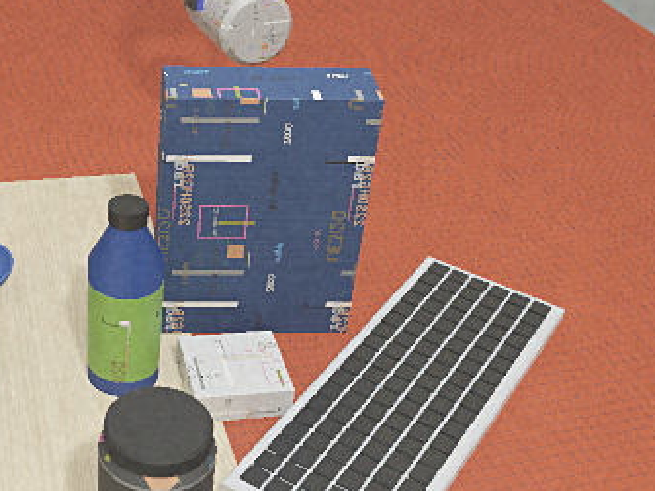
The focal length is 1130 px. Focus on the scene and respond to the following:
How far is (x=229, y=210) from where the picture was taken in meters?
0.894

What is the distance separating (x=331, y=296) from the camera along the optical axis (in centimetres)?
96.1

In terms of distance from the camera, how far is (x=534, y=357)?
0.980 metres

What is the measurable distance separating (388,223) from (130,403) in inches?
20.21

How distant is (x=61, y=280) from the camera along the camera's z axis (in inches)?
39.17

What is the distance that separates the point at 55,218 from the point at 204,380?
296mm

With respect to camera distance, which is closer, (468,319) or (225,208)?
(225,208)

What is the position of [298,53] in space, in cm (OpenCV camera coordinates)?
(-3.8, -24.8, 146.1)

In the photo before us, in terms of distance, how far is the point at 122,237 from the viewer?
2.672 ft

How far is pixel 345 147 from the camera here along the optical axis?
2.888 feet

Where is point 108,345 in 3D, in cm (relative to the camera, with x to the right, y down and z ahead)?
(-16.7, 7.7, 85.3)

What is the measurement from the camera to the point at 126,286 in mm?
821

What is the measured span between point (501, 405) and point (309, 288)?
177 mm

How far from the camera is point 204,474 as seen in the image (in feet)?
2.193

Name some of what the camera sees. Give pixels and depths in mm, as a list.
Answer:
- box [235,374]: 882 mm
- bottle [124,300]: 828 mm
- jar [241,14]: 1019 mm

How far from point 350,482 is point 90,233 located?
387 mm
